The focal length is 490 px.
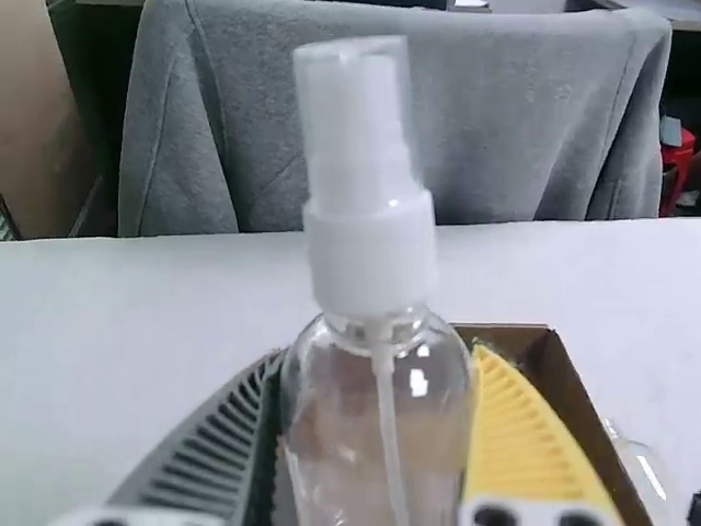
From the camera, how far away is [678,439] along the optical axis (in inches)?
12.01

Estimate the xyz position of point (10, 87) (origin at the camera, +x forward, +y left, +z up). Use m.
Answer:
(1.119, 0.773, 0.405)

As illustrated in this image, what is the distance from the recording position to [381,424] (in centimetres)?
9.7

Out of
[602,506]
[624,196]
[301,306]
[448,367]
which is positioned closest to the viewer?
[602,506]

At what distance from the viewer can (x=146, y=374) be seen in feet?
1.119

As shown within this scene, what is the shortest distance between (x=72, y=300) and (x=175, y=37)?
237mm

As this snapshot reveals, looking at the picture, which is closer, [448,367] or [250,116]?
[448,367]

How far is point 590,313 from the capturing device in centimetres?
39.1

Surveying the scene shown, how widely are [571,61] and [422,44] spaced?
140 mm

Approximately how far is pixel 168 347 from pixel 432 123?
315 millimetres

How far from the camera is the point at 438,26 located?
16.84 inches

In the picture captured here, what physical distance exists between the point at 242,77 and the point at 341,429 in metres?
0.423

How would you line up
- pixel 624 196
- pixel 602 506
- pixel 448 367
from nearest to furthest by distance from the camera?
pixel 602 506 → pixel 448 367 → pixel 624 196

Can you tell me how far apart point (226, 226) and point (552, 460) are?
501mm

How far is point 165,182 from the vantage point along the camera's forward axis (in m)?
0.519

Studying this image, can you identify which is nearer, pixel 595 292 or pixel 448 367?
pixel 448 367

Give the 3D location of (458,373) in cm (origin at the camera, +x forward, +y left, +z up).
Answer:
(10.1, -2.2, -2.2)

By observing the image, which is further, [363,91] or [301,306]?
[301,306]

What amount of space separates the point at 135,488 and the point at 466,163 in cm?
48.4

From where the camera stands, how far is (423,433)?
96 millimetres

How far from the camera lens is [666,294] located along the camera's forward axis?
0.411 m

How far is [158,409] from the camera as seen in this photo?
0.319m

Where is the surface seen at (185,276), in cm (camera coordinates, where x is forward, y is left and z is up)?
(42.3, 14.2, -0.9)
